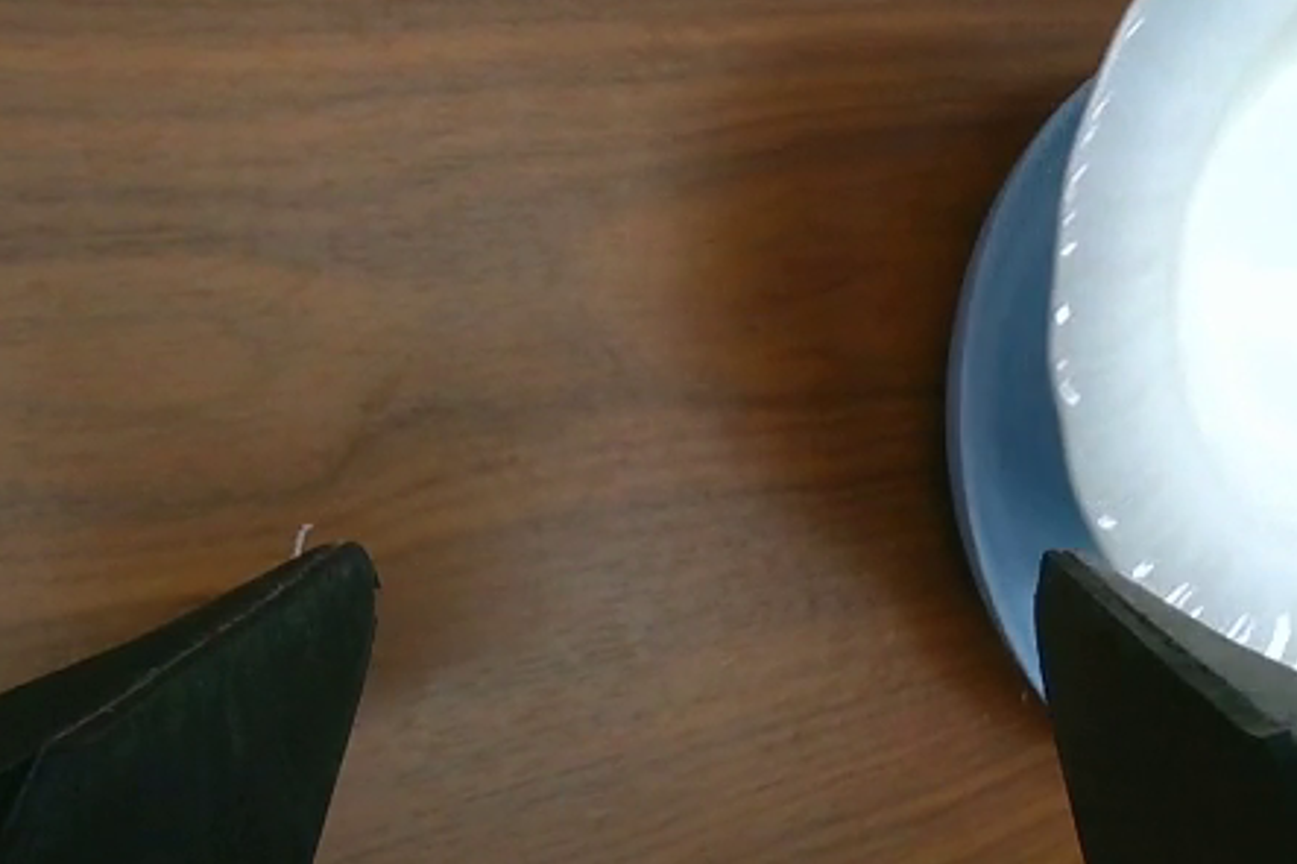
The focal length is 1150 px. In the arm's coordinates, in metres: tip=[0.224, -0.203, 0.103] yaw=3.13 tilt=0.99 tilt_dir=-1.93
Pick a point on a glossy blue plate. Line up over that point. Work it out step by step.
Glossy blue plate: at (1017, 514)
Going straight down, the gripper lands at: (508, 538)
Offset right in the picture ≈ 0.109 m
Offset up in the picture ≈ 0.003 m
Picture right, in the arm's axes = (cos(yaw), sin(yaw)) = (cos(3.13), sin(3.13)) = (-1.000, 0.012)
Picture up, in the arm's axes = (-sin(yaw), cos(yaw)) = (-0.012, -1.000)
Move = offset right × picture right + offset up × picture up = 0.109 × (-1.000, 0.012) + 0.003 × (-0.012, -1.000) = (-0.109, -0.002) m
Goal = tip + move = (0.224, -0.203) + (-0.109, -0.002) = (0.115, -0.205) m
Length of the move = √((-0.109)² + (-0.002)²) = 0.109 m
Lined up before moving (within 0.02 m)? 0.109 ≥ 0.02, so no
